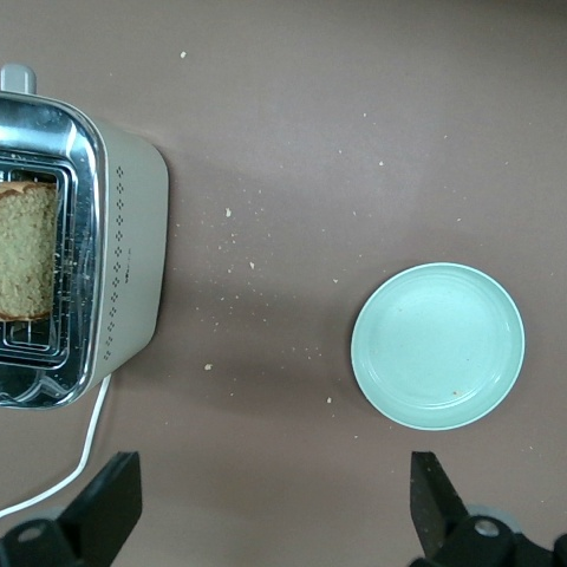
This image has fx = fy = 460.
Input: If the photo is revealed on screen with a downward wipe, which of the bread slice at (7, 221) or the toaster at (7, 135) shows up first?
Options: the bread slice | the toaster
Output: the toaster
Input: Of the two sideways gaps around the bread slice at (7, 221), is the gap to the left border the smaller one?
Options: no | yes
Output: yes
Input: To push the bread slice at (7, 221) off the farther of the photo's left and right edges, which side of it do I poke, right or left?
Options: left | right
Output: left
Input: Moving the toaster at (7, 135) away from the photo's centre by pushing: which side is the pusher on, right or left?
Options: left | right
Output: right
